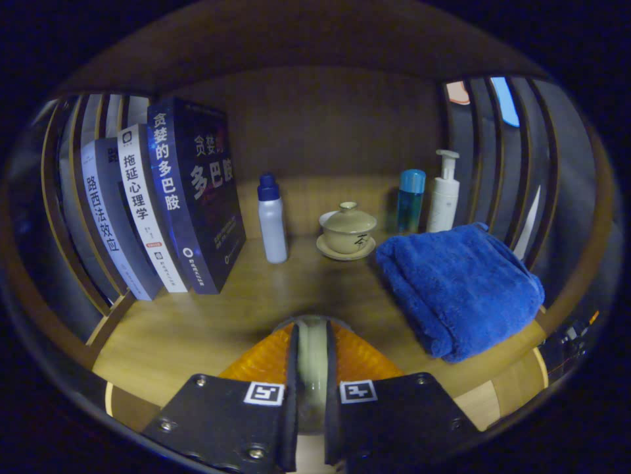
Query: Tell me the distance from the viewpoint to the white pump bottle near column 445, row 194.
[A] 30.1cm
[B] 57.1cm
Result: [A] 30.1cm
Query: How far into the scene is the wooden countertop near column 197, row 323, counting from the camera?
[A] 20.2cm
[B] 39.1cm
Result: [A] 20.2cm
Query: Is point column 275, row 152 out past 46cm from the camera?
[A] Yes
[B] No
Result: [B] No
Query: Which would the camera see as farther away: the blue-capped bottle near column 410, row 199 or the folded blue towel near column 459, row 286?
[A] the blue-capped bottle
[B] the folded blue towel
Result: [A] the blue-capped bottle
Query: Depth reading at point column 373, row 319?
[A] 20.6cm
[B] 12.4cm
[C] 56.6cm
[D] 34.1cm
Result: [A] 20.6cm
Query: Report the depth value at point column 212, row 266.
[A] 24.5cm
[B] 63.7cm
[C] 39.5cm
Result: [A] 24.5cm
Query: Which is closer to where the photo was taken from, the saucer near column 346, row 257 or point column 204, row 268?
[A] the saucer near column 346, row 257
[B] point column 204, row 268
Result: [B] point column 204, row 268
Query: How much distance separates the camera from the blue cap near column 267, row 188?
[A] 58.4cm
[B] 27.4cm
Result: [B] 27.4cm
